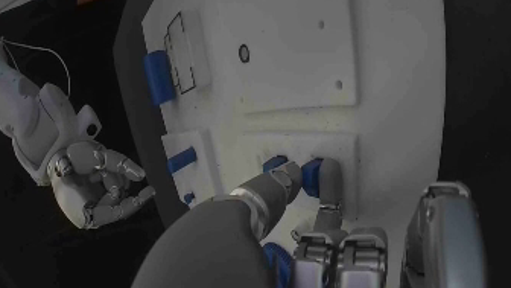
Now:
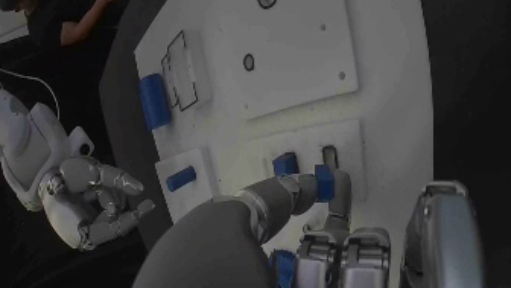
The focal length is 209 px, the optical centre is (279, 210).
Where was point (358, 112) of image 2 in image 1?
[355, 125]
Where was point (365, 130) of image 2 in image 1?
[362, 147]
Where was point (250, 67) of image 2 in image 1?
[245, 59]
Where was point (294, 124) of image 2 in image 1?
[289, 125]
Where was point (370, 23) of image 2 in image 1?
[377, 25]
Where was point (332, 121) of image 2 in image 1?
[327, 130]
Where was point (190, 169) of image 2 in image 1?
[192, 151]
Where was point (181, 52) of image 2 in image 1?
[180, 34]
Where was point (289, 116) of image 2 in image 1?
[284, 116]
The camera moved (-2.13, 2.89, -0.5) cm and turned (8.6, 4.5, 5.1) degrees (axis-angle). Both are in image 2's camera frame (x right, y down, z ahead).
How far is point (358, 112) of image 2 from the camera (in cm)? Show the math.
Match in image 1: (355, 125)
Lens distortion: too large to triangulate
Estimated depth ≈ 13.8 cm
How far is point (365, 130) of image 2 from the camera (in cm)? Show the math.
Match in image 1: (362, 147)
Lens distortion: too large to triangulate
Estimated depth ≈ 13.9 cm
